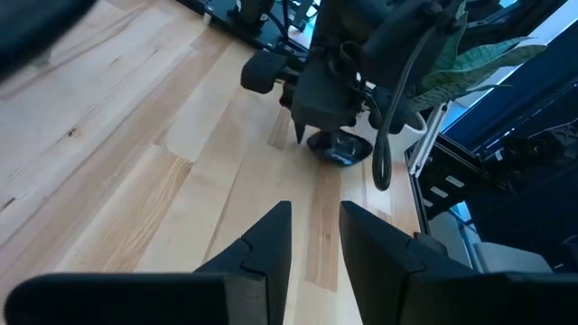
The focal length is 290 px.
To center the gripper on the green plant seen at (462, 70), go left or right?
Right.

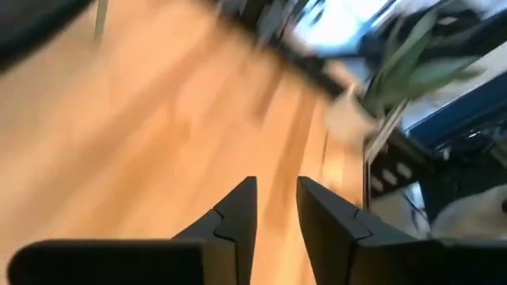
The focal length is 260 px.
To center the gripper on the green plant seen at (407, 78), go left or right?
Right.

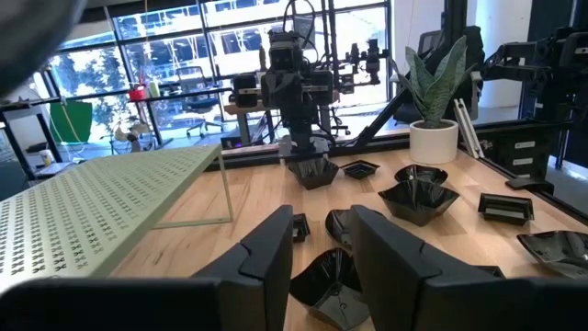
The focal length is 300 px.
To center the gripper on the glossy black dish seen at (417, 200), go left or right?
Right.

